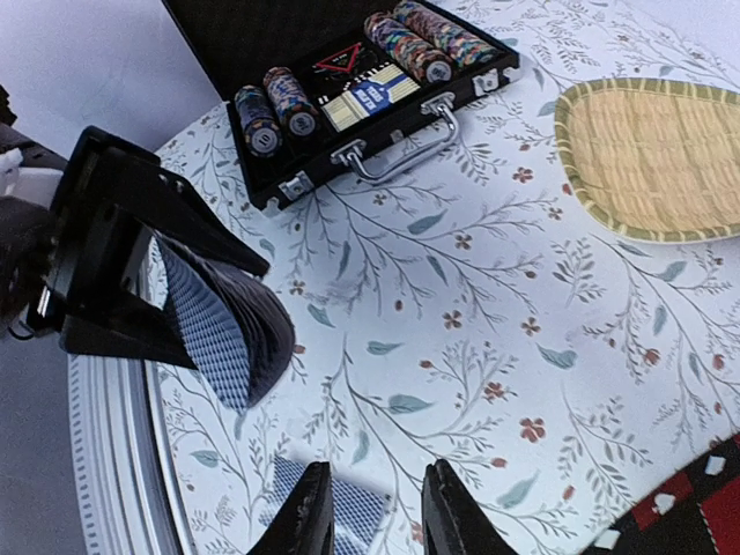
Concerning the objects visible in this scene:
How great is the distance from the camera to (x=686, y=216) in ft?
0.719

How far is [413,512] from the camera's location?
219mm

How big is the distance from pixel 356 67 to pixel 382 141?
13.7 centimetres

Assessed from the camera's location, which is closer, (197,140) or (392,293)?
(392,293)

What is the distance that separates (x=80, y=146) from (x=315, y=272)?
0.712 feet

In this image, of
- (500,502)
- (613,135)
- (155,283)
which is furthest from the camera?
(155,283)

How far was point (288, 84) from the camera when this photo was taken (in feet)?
1.313

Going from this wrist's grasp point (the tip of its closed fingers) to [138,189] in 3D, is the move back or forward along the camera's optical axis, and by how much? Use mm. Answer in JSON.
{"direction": "forward", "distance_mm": 45}

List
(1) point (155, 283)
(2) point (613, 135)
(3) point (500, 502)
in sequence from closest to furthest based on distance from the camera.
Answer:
(3) point (500, 502)
(2) point (613, 135)
(1) point (155, 283)

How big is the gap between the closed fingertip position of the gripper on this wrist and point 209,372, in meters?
0.082

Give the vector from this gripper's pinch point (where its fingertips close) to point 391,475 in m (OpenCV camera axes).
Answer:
(0.011, 0.078, 0.141)

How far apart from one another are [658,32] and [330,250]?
0.464 m

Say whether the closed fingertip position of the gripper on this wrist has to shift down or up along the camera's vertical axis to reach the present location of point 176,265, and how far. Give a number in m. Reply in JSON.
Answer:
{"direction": "up", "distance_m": 0.056}

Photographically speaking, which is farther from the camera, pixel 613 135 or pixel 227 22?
pixel 227 22

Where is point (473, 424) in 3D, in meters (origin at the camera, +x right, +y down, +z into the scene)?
(0.064, 0.095, 0.232)

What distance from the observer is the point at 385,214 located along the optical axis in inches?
12.93

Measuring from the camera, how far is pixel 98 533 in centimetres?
27.6

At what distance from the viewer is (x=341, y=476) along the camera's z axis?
244mm

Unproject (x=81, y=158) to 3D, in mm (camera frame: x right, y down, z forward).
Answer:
(-124, -49, 132)

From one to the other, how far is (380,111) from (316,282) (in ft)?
0.535

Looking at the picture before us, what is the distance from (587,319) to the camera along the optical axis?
235mm

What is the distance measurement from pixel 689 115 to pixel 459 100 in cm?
21.9

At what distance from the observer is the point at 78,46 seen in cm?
40.6

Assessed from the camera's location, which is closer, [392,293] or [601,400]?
[601,400]

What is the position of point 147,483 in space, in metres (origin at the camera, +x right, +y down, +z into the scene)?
(-0.207, 0.193, 0.288)

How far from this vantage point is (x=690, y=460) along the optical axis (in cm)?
17.0

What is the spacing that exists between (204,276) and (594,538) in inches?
9.99
